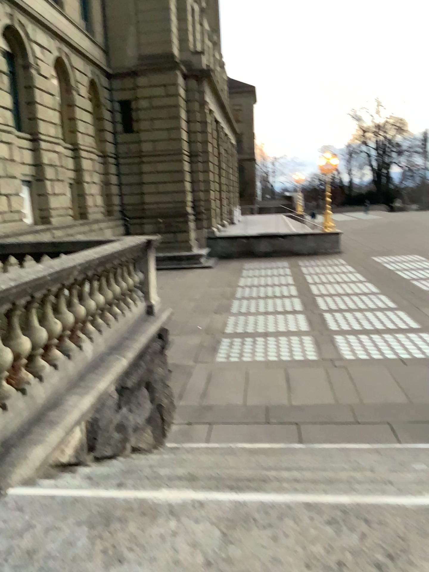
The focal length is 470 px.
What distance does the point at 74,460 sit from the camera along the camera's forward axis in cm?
371

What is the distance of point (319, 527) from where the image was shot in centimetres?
222

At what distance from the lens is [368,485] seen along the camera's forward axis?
11.1ft

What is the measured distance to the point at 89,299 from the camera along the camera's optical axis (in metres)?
4.78

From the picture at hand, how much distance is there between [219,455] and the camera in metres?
4.26

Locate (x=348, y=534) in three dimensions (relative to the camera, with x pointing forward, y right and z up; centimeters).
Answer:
(217, 62, -116)

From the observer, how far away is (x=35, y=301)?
3.67 metres

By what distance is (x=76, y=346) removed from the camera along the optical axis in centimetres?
440

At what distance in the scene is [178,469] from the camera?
381cm

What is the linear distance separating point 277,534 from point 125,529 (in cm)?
73

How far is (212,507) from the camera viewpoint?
2404mm

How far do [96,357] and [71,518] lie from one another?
236cm

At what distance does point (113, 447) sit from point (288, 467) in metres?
1.70

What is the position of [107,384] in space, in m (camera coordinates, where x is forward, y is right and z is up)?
(4.43, -0.99, -0.98)

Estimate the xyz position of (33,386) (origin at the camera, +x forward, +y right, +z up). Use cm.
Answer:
(357, -136, -80)
